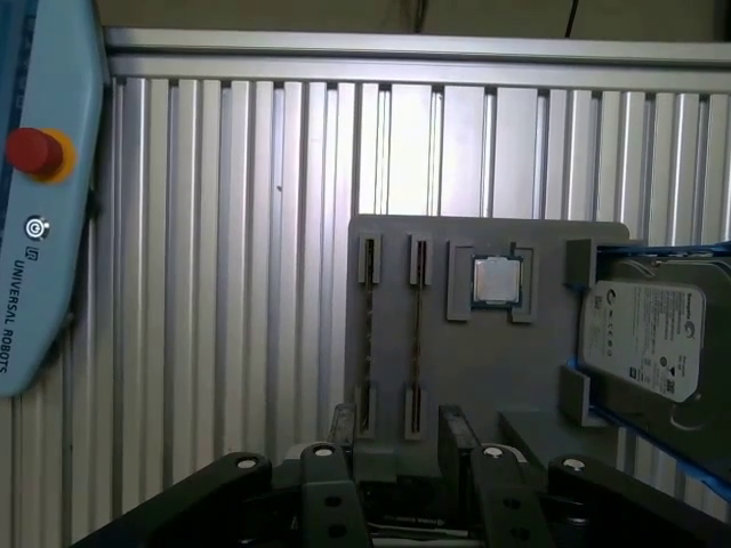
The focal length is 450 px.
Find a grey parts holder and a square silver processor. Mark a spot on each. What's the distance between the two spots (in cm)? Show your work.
Grey parts holder: at (488, 360), depth ≈ 33.4 cm
Square silver processor: at (496, 274), depth ≈ 31.9 cm
Gap across the image ≈ 6.3 cm
Depth gap = 33.4 − 31.9 = 1.5 cm
Straight-line distance = √(gap across the image² + depth gap²) = √(6.3² + 1.5²) = 6.5 cm
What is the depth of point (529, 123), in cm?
33.4
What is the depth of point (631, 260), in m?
0.269
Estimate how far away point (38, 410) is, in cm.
35.1
